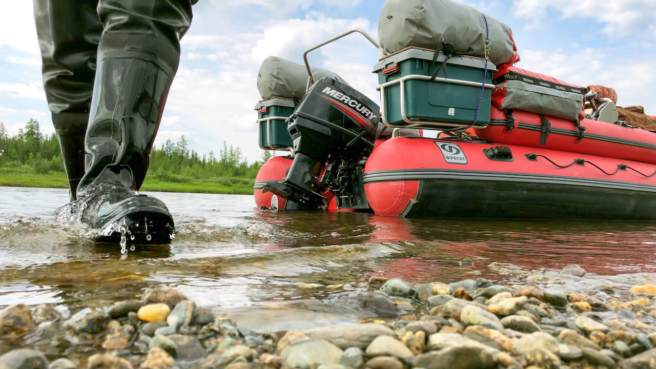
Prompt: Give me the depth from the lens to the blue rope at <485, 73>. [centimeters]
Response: 258.4

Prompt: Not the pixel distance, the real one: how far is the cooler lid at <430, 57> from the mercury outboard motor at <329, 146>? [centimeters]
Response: 67.4

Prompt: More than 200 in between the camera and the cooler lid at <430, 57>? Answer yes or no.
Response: no

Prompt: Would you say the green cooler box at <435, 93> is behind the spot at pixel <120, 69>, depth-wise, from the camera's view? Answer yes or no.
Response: yes

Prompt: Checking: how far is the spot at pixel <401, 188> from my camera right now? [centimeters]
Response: 244.0

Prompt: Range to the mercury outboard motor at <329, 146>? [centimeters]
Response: 271.6

